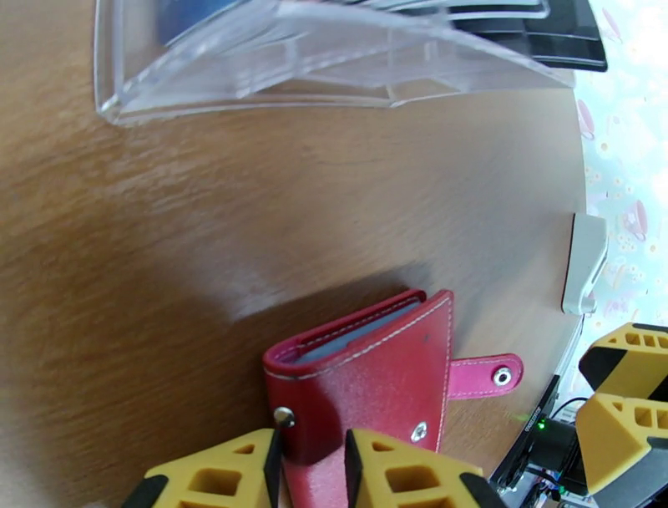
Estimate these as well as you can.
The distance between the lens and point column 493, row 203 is 16.8cm.
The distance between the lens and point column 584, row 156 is 41.3cm.
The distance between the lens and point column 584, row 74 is 34.9cm.
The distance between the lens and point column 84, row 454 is 6.3cm.
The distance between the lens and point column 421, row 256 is 13.1cm.
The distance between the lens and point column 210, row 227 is 8.0cm.
